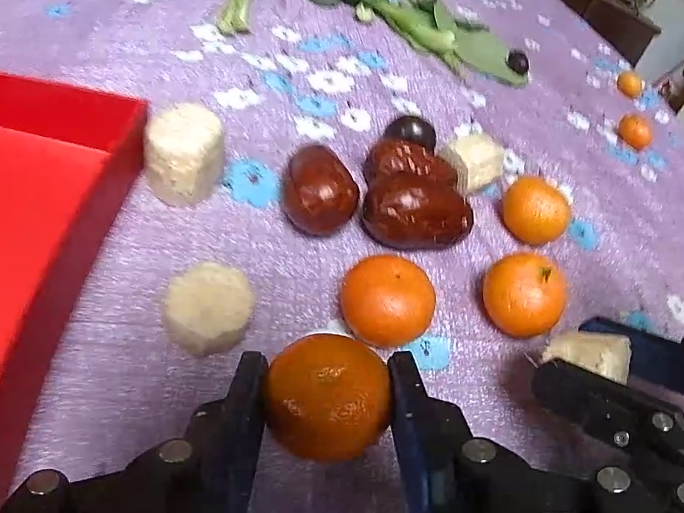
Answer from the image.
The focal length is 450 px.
Give me the width of the pale peeled fruit at pixel 209,304, please.
Answer: ~1.1 inches
Any idea how far the orange at pixel 327,387 is from the pale peeled fruit at pixel 209,304?
Answer: ~2.2 inches
Compute the depth of the orange at pixel 327,387 in camera coordinates.
Answer: ~4.1 inches
